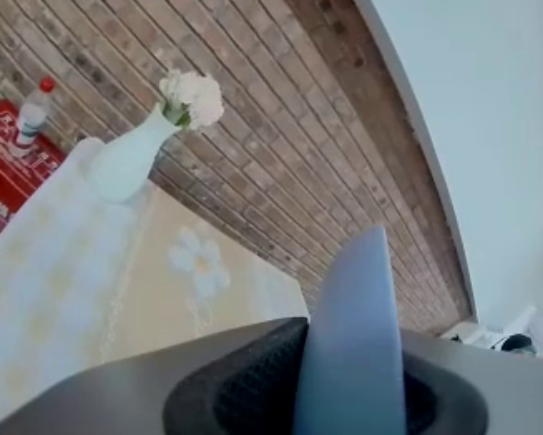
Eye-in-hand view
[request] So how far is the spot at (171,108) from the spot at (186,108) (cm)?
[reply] around 3.0 centimetres
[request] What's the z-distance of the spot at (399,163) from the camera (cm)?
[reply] around 92.5 centimetres
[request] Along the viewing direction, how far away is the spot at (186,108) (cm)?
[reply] around 39.7 centimetres
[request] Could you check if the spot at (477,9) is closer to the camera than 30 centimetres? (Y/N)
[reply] N
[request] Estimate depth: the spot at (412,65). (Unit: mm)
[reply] around 562 millimetres
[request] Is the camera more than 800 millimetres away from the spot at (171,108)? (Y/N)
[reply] N
